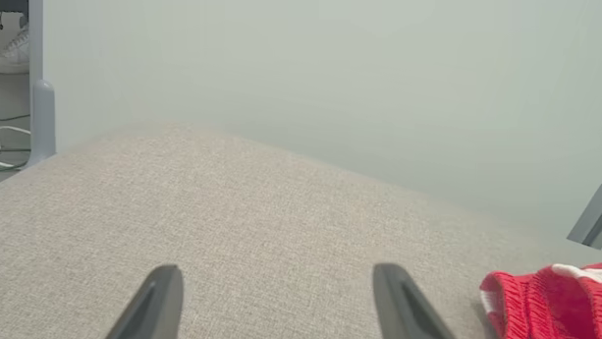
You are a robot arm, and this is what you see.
Depth reading at the spot at (487, 87)? (in inches)
By my estimate, the spot at (487, 87) is 29.7 inches from the camera.
How far is the spot at (51, 123) located from the spot at (8, 241)? (in inches)
The segment joining the spot at (51, 123) and the spot at (8, 241) has a length of 27.8 inches.
If I'm looking through this camera, how far away is the spot at (8, 241)? (in inches)
The camera sees the spot at (8, 241) at a depth of 11.4 inches.
dist the spot at (65, 199) to the spot at (561, 100)? (in inches)
Taking depth into account, the spot at (65, 199) and the spot at (561, 100) are 27.4 inches apart.
Need to know the nearer one: the spot at (561, 100) or the spot at (328, 287).
In this photo, of the spot at (561, 100) and the spot at (328, 287), the one closer to the camera is the spot at (328, 287).
Judging from the image, how far is the spot at (487, 87) from the spot at (328, 287)? (in inches)
Taking depth into account, the spot at (487, 87) and the spot at (328, 287) are 21.9 inches apart.
please estimate depth for the spot at (451, 257)
(in inches)
From where the picture was taken, the spot at (451, 257) is about 15.1 inches away.
What's the distance from my viewpoint to the spot at (65, 199)? (in inches)
From the viewpoint of this photo, the spot at (65, 199) is 13.6 inches away.
